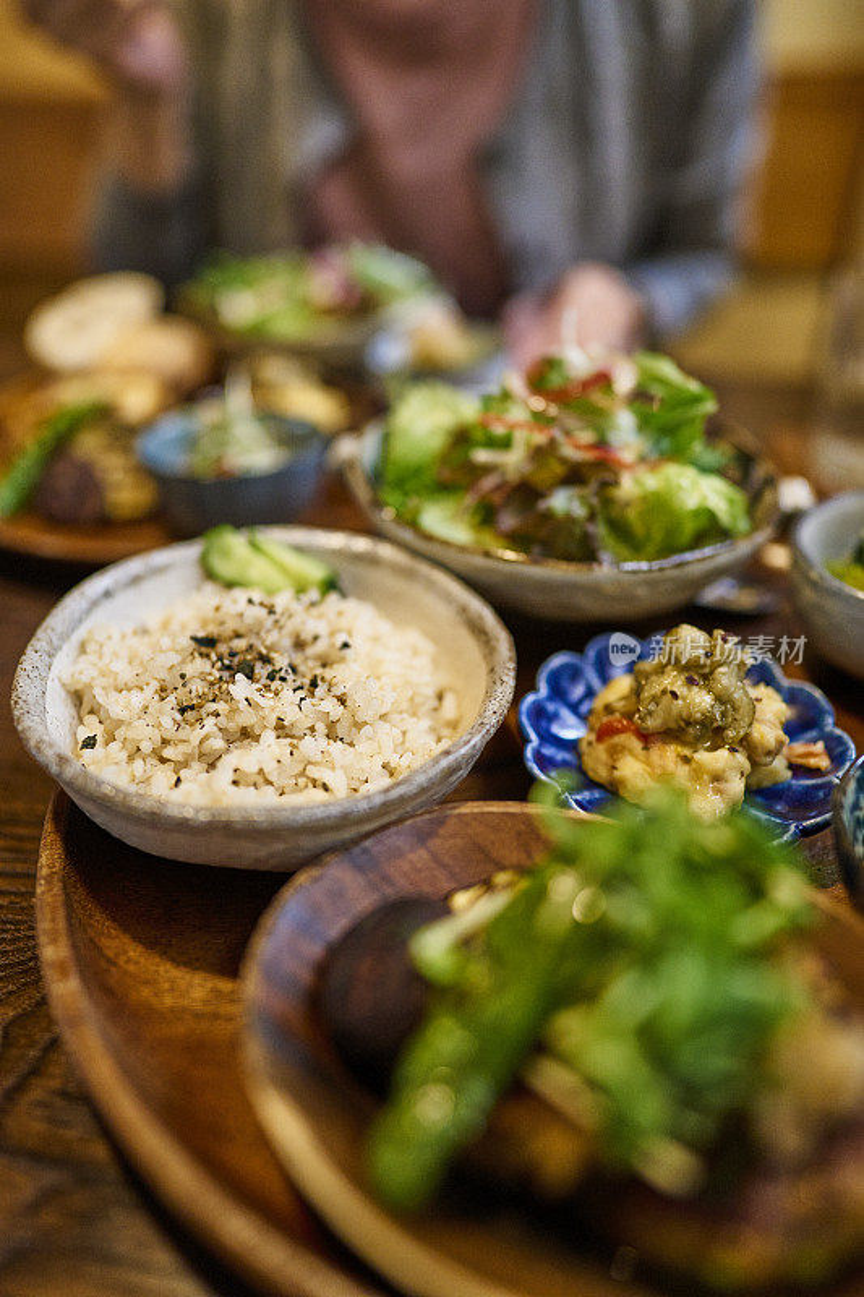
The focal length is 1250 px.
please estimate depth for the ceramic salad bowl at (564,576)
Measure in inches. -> The depth at the ceramic salad bowl at (564,576) is 16.0 inches.
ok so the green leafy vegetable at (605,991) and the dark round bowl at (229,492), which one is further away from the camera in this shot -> Of the green leafy vegetable at (605,991) and the dark round bowl at (229,492), the one farther from the camera is the dark round bowl.
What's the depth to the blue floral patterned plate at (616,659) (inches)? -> The camera sees the blue floral patterned plate at (616,659) at a depth of 15.9 inches.
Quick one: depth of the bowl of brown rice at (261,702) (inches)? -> Relative to the camera, the bowl of brown rice at (261,702) sits at a depth of 14.0 inches.
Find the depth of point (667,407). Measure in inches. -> From the look of it, point (667,407) is 17.8 inches from the camera.
